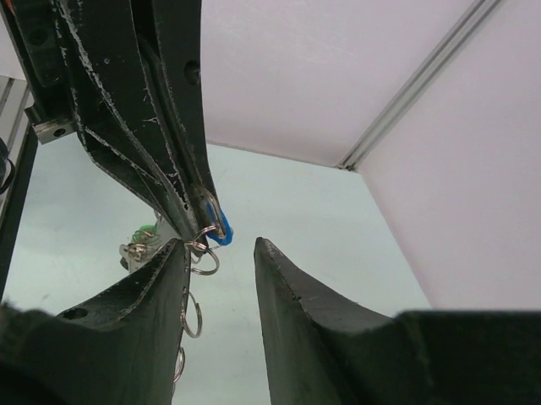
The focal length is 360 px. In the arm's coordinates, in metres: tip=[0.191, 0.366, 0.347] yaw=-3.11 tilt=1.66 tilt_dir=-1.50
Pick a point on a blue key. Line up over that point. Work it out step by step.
Blue key: pixel (221, 229)
Where the gripper would land: below the picture
Error right in the picture ≈ 0.003 m
Error up in the picture ≈ 0.015 m
Picture right, in the arm's axes = (cos(yaw), sin(yaw)) = (cos(-3.11), sin(-3.11)) = (-1.000, -0.032)
Picture up, in the arm's axes = (-sin(yaw), cos(yaw)) = (0.032, -1.000)
Move = error right · picture right + error up · picture up = 0.003 · (-1.000, -0.032) + 0.015 · (0.032, -1.000) = (-0.003, -0.015) m
Target = tip + move = (0.191, 0.366) + (-0.003, -0.015) = (0.188, 0.351) m
Length of the move = √((-0.003)² + (-0.015)²) = 0.015 m
Lined up before the move (within 0.02 m)? 0.015 < 0.02, so yes
